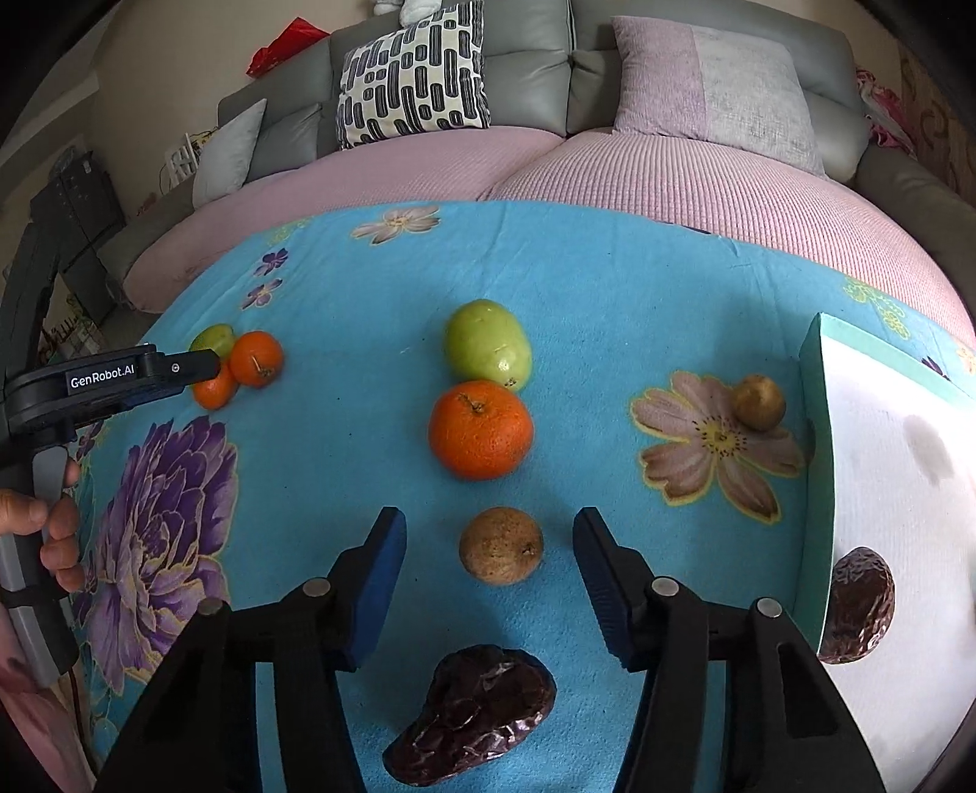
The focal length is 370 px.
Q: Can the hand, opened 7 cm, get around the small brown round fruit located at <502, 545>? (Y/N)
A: Y.
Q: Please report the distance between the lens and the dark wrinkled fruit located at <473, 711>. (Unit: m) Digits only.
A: 0.069
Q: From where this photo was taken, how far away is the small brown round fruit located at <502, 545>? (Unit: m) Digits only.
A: 0.108
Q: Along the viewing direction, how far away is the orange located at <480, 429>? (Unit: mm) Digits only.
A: 130
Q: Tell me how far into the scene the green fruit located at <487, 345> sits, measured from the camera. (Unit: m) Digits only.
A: 0.153
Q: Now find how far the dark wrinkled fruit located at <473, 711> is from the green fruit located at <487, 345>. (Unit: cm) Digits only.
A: 13.1
